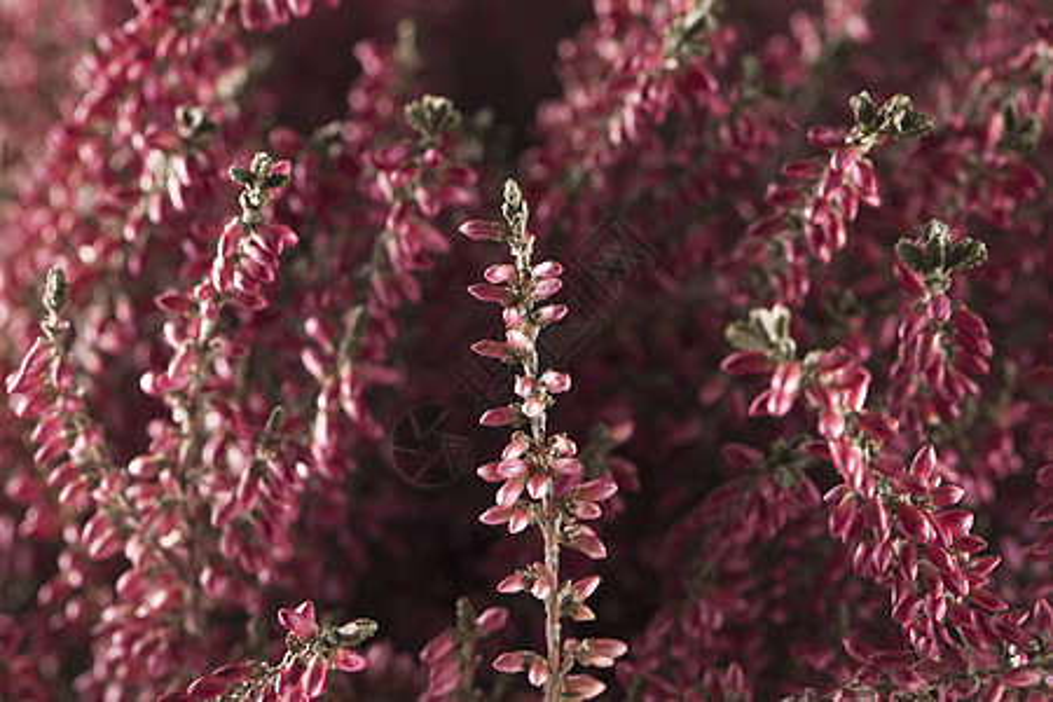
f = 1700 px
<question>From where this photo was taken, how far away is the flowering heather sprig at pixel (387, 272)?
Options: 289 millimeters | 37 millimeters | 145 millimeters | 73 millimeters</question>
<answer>289 millimeters</answer>
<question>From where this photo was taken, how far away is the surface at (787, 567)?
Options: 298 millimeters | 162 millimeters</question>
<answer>298 millimeters</answer>
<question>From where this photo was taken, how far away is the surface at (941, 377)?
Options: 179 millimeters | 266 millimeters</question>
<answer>266 millimeters</answer>
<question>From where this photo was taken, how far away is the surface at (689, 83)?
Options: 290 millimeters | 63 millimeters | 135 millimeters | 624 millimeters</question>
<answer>290 millimeters</answer>
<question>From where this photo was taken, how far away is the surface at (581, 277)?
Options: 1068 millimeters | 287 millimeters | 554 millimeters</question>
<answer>287 millimeters</answer>
